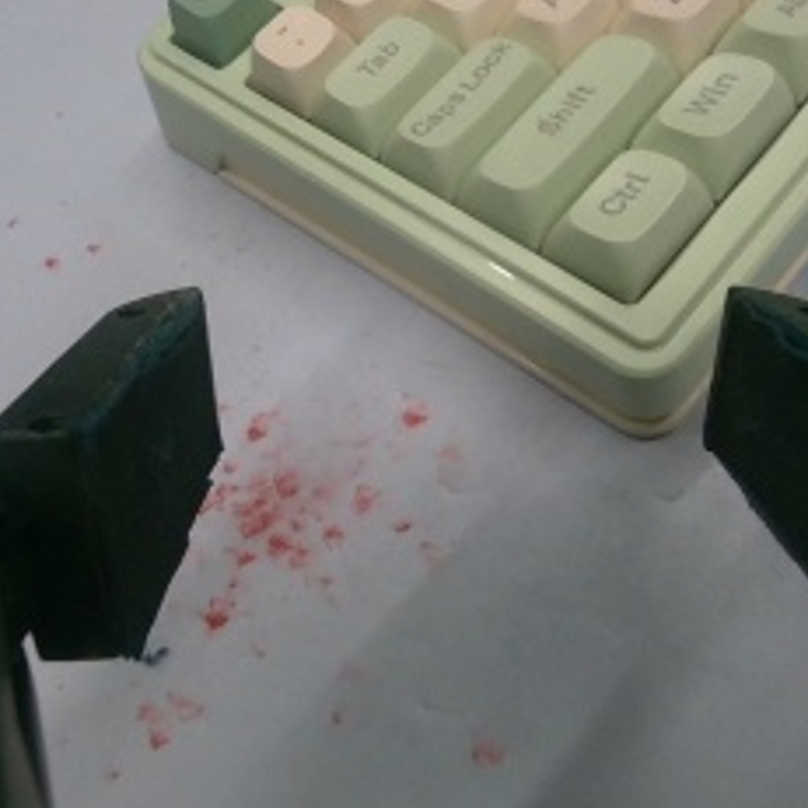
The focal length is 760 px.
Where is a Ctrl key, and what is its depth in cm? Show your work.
Pixel: (641, 208)
Opposite edges: (585, 278), (680, 162)
Size in the image = √((680 - 585)² + (278 - 162)²) = 150 px
Actual size ≈ 2.3 cm
Distance = focal length · actual size / size in the image = 760 · 2.3 / 150 = 11.7 cm
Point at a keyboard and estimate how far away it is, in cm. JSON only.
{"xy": [578, 145], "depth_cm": 12.3}
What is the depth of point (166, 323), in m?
0.094
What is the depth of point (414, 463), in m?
0.139
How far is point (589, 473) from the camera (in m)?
0.129
